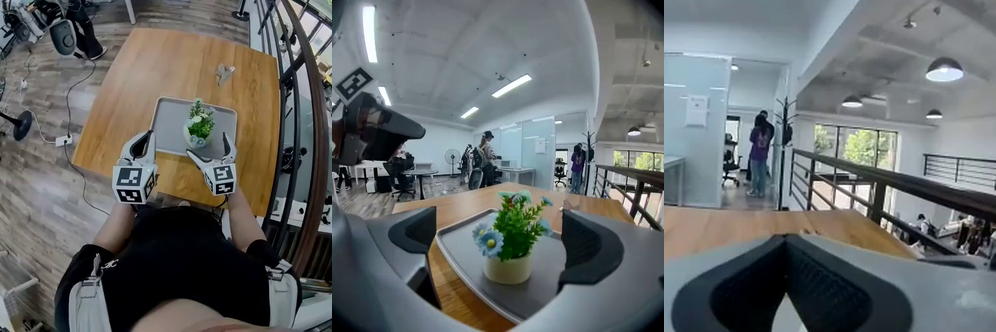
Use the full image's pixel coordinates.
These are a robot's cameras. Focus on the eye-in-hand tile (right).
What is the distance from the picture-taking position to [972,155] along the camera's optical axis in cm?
579.4

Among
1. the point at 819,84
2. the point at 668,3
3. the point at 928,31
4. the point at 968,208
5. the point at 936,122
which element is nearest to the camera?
the point at 968,208

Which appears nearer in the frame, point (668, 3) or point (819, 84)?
point (668, 3)

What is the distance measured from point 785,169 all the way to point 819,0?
8.733 ft

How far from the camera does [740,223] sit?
0.778m

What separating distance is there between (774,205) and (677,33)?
334.9 cm

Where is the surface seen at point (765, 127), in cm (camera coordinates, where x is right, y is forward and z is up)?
(-118.4, 349.8, 70.2)

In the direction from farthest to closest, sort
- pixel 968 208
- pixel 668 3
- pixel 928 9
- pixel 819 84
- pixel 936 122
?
pixel 936 122 → pixel 819 84 → pixel 928 9 → pixel 668 3 → pixel 968 208

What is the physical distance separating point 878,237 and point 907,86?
639.2 cm

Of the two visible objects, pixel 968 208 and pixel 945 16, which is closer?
pixel 968 208

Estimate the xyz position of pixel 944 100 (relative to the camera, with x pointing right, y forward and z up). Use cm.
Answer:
(402.6, 643.9, 213.9)

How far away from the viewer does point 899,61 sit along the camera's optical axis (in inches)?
184.64

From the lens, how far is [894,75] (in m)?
5.576

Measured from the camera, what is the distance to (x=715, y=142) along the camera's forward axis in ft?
8.518

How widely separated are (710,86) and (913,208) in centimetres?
732.0

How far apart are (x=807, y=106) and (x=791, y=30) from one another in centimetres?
293.8

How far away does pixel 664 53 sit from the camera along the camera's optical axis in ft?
6.743

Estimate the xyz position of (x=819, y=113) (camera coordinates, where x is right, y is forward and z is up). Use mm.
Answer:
(-284, 5731, 1545)

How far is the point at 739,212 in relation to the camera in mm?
885

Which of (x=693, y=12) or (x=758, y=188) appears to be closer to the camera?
(x=693, y=12)

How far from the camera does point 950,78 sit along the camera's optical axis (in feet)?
8.156

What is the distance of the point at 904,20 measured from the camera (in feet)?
10.182

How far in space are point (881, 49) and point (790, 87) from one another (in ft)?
8.933
